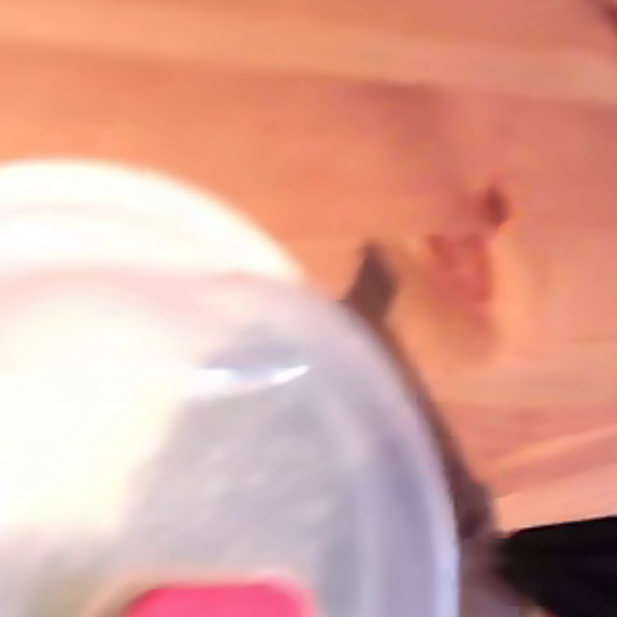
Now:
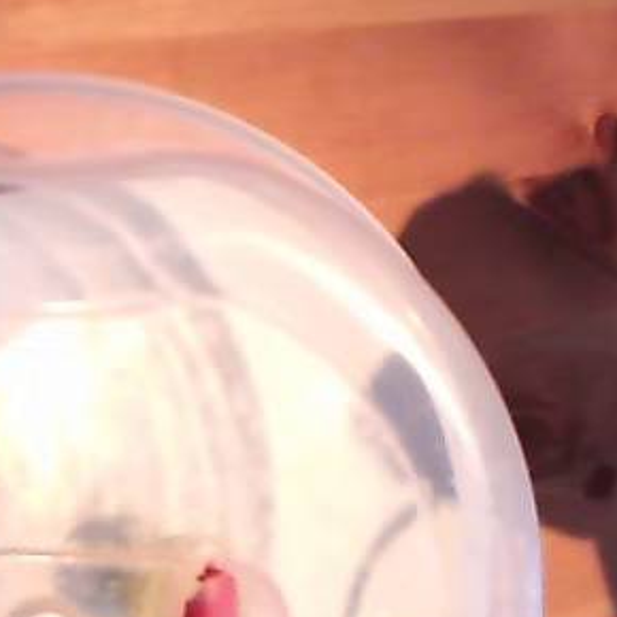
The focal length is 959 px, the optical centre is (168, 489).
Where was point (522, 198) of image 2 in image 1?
[424, 255]
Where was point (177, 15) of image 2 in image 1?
[147, 35]
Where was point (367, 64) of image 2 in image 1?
[307, 112]
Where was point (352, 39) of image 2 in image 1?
[296, 85]
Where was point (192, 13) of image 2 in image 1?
[160, 36]
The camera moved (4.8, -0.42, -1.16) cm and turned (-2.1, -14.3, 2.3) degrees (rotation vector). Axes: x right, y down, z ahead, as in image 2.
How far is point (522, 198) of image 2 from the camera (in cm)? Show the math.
In image 1: (424, 255)
Lens distortion: small
With the camera's turn undone = (424, 255) rotated by (2.1, 14.3, -2.3) degrees = (697, 174)
Disparity in x = 697 − 522 = 175 px
Pixels from centre = 697 − 168 = 529 px
Depth = (focal length × move right − pixels from centre × move ahead) ÷ disparity = (959 × 4.8 − 529 × (-1.16)) ÷ 175 = (4603.2 − (-613.64)) ÷ 175 = 5216.84 ÷ 175 = 29.8 cm
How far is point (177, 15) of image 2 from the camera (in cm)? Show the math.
In image 1: (147, 35)
Lens distortion: small
With the camera's turn undone = (147, 35) rotated by (2.1, 14.3, -2.3) degrees = (372, -24)
Disparity in x = 372 − 177 = 195 px
Pixels from centre = 372 − 168 = 204 px
Depth = (focal length × move right − pixels from centre × move ahead) ÷ disparity = (959 × 4.8 − 204 × (-1.16)) ÷ 195 = (4603.2 − (-236.64)) ÷ 195 = 4839.84 ÷ 195 = 24.8 cm
